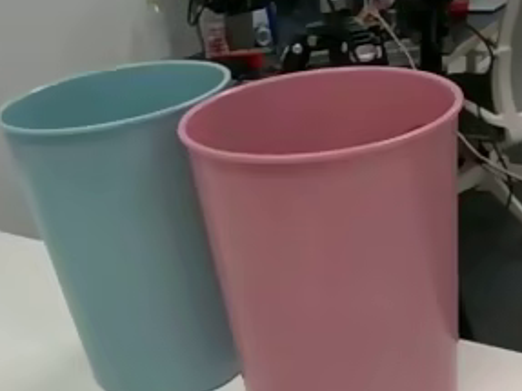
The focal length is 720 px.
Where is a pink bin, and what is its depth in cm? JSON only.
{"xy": [333, 231], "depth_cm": 37.0}
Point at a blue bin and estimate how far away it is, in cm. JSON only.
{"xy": [110, 179], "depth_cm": 45.3}
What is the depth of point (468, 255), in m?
2.36
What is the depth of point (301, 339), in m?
0.41
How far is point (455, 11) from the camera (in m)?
2.10
